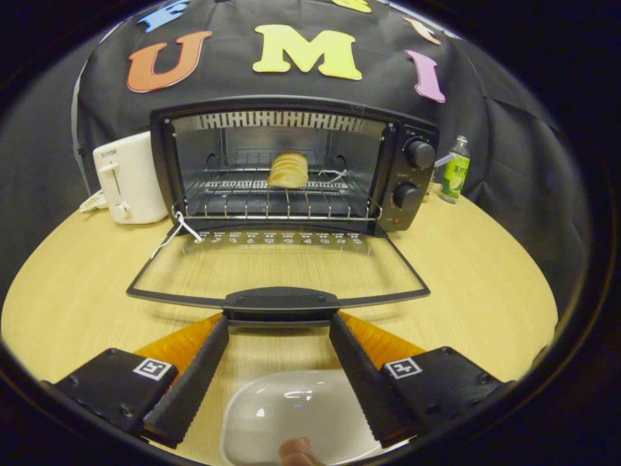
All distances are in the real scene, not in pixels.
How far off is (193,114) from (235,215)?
14.9 cm

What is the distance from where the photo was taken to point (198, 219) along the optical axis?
240 mm

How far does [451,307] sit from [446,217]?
0.268m

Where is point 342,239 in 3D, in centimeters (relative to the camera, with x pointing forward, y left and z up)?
(28.1, -4.3, -0.9)

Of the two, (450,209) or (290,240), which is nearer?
(290,240)

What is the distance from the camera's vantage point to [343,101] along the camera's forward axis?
167 mm

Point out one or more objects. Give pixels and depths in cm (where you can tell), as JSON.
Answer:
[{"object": "green bottle", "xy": [455, 169]}, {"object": "white string", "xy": [195, 233]}, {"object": "empty white dish", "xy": [301, 414]}, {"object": "black toaster oven", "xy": [288, 168]}, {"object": "wire rack", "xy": [275, 197]}, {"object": "white pop-up toaster", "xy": [129, 178], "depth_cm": 19.9}]

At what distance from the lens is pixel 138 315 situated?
5.15 inches

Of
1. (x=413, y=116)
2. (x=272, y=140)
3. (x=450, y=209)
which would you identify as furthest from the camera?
(x=413, y=116)

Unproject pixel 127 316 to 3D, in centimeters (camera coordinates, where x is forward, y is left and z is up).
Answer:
(12.5, 16.6, -8.9)

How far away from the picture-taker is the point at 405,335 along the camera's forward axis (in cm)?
15.6

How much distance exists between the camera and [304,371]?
0.118m

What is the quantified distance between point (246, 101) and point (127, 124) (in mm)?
623

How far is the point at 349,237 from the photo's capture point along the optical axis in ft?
0.935

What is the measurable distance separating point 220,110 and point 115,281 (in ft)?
0.789

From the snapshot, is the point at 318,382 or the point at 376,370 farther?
the point at 318,382

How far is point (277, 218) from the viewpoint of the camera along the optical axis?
26.0cm

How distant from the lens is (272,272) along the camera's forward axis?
0.694ft
